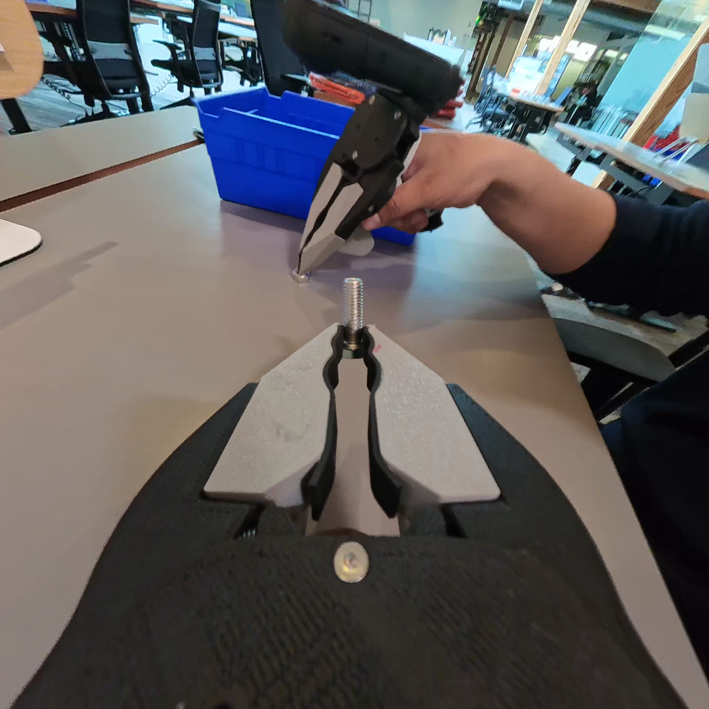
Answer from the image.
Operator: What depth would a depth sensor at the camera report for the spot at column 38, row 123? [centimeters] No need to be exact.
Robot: 245
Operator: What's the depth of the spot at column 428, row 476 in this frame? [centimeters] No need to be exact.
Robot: 7
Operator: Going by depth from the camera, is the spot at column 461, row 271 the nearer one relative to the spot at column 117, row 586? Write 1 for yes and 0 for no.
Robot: 0
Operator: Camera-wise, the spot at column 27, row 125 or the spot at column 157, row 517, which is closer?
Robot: spot at column 157, row 517
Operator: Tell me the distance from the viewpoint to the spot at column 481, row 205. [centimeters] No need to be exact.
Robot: 30
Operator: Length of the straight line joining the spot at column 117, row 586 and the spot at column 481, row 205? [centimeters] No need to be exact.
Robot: 36
